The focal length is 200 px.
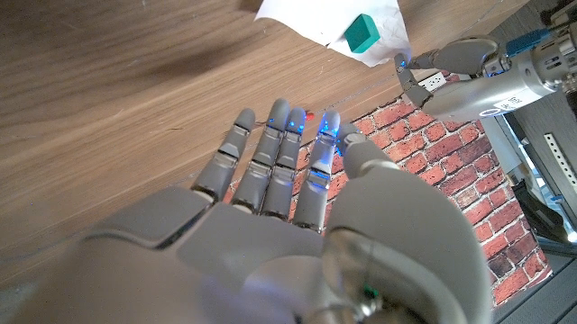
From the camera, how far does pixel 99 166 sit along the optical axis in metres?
0.24

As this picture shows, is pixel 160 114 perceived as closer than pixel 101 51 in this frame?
No

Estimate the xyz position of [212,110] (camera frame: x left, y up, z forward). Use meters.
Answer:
(0.099, 0.067, 0.247)

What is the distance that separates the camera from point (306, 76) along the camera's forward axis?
0.958ft

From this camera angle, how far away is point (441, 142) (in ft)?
2.64

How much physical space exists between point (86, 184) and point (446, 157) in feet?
3.39

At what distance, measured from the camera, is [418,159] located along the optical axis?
30.78 inches

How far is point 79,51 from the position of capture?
121 mm

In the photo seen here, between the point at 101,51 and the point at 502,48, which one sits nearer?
the point at 101,51

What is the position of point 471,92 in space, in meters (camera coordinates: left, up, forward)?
(-0.215, 0.085, 0.241)

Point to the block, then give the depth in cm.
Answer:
(362,31), 21.9 cm

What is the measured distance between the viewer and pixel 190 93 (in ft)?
0.66

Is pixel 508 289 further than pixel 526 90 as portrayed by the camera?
Yes

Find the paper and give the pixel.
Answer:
(315,22)

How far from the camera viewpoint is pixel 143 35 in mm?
131

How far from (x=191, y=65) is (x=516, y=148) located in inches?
95.77

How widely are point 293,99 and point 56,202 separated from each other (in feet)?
1.15

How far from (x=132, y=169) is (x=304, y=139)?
1.559 feet

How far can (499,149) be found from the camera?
5.429ft
